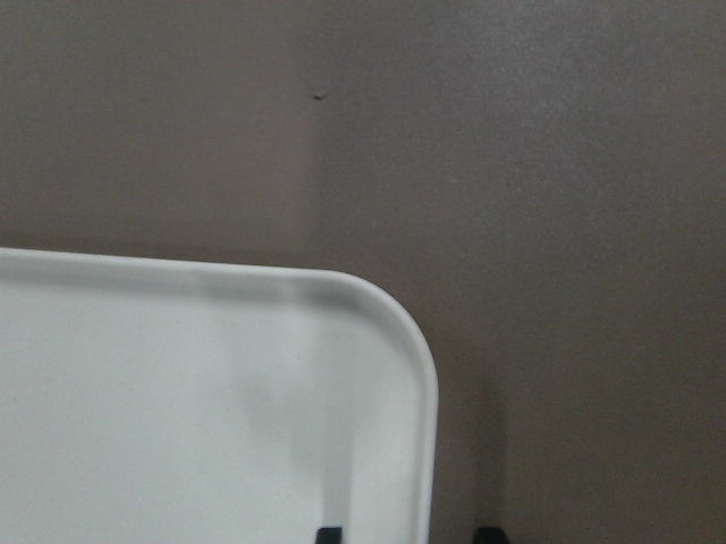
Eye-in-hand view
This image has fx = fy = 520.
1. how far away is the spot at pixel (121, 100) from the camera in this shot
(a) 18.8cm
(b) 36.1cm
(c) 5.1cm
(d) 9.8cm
a
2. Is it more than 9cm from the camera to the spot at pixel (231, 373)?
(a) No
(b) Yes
b
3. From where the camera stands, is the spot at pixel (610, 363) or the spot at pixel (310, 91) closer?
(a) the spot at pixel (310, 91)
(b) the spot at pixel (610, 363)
b
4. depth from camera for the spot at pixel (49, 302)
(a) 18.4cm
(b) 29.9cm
a
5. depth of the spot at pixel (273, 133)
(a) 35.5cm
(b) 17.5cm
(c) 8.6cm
b
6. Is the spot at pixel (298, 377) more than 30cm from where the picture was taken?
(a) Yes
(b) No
b
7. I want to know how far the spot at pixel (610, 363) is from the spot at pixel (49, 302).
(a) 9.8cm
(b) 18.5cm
b
